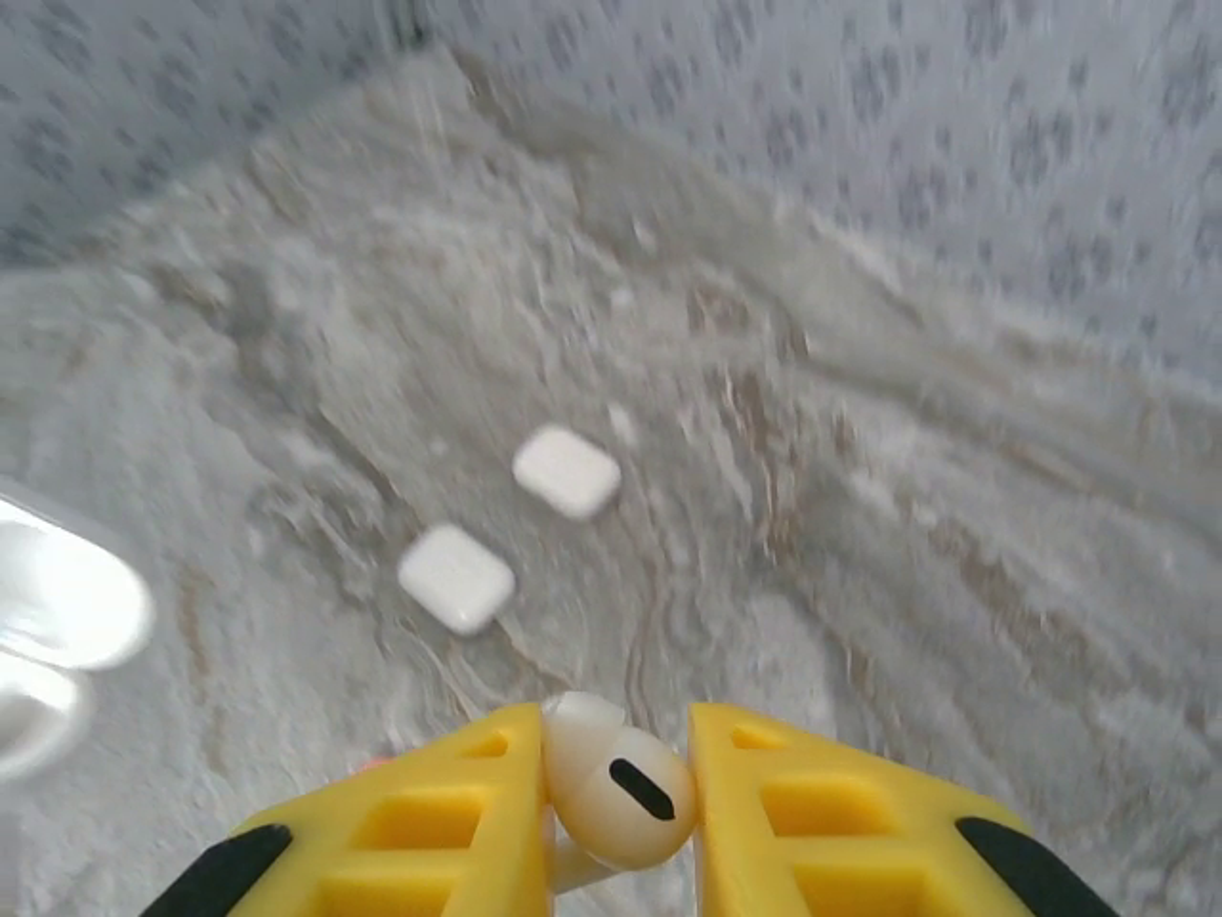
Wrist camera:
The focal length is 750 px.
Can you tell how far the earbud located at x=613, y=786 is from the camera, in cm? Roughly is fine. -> 8 centimeters
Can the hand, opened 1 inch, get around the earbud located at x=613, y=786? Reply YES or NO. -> YES
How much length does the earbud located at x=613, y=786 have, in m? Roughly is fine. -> 0.02 meters
